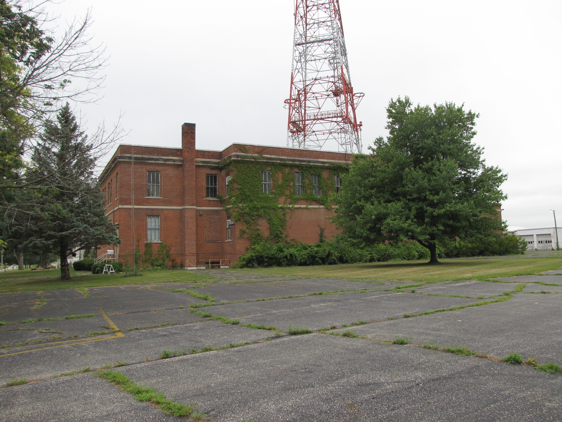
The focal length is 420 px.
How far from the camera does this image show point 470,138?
25.2 metres

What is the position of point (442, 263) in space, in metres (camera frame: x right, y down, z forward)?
(10.34, 3.32, 27.03)

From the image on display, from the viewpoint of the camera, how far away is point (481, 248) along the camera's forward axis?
132 feet

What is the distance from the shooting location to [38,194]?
12.5 metres

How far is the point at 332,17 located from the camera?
34.5m

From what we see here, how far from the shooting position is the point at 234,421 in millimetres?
3406

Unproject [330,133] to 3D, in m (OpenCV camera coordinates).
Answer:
(4.26, -6.62, 36.41)

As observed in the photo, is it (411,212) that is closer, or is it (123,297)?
(123,297)

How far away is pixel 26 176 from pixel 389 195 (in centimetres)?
1989

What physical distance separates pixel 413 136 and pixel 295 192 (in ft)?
35.5

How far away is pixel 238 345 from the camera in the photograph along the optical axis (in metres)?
5.99

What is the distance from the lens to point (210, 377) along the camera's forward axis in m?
4.54

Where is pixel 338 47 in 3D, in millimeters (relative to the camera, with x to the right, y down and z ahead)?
(4702, -13280, 34438)

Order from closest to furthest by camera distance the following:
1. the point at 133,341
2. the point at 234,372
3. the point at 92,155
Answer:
the point at 234,372, the point at 133,341, the point at 92,155

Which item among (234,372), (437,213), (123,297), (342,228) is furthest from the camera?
(342,228)

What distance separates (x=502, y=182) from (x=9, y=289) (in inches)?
1026

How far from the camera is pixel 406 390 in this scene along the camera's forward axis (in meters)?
3.96

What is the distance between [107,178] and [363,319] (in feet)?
107

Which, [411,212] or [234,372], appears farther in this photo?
[411,212]

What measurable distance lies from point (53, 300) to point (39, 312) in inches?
111

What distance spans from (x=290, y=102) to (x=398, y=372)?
111 ft

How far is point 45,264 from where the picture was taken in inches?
2849
